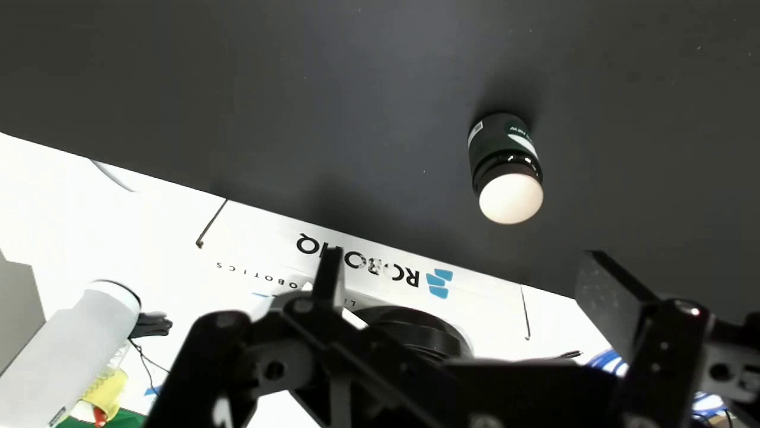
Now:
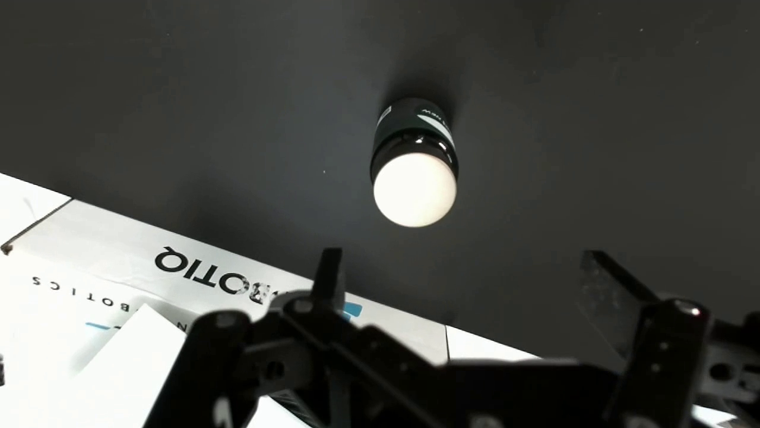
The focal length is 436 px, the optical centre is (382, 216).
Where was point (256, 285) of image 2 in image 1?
[371, 260]
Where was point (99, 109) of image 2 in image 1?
[250, 134]
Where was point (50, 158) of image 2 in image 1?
[212, 171]
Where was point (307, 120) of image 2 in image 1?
[411, 134]
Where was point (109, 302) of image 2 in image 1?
[270, 278]
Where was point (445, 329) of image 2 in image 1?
[521, 288]
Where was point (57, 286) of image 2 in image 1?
[233, 268]
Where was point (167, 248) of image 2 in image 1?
[302, 235]
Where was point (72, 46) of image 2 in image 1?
[232, 90]
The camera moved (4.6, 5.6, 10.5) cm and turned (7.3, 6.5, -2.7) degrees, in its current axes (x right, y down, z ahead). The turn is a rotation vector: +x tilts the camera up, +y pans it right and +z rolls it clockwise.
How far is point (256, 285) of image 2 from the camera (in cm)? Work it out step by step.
Match in image 1: (371, 260)
Lens distortion: small
Without the rotation = (371, 260) rotated by (-7.3, -6.5, 2.7) degrees = (317, 316)
Disparity in x = 317 - 256 = 61 px
Pixels from centre = 317 - 382 = -65 px
Depth = (focal length × move right - pixels from centre × move ahead) / disparity = (436 × 4.6 - (-65) × 10.5) / 61 = (2005.6 - (-682.5)) / 61 = 2688.1 / 61 = 44.1 cm
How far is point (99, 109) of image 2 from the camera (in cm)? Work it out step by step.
Match in image 1: (250, 134)
Lens distortion: small
Without the rotation = (250, 134) rotated by (-7.3, -6.5, 2.7) degrees = (199, 181)
Disparity in x = 199 - 99 = 100 px
Pixels from centre = 199 - 382 = -183 px
Depth = (focal length × move right - pixels from centre × move ahead) / disparity = (436 × 4.6 - (-183) × 10.5) / 100 = (2005.6 - (-1921.5)) / 100 = 3927.1 / 100 = 39.3 cm
